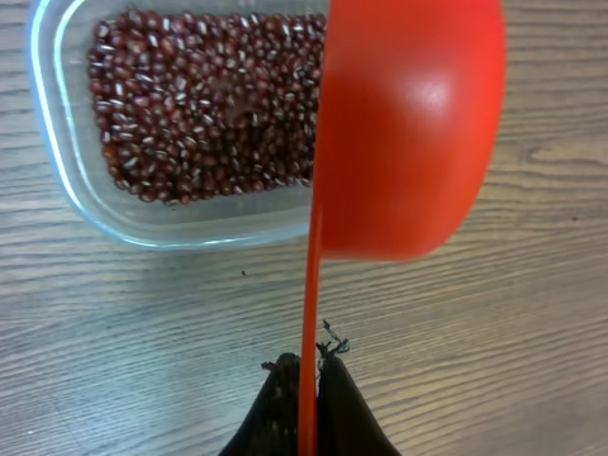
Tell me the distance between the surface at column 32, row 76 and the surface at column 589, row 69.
35.6 cm
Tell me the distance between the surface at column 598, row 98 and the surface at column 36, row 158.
38.8 cm
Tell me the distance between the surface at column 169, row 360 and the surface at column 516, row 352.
28.6 cm
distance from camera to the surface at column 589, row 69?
30.2 cm
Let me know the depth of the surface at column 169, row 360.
26.6 cm
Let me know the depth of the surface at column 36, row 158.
21.9 cm
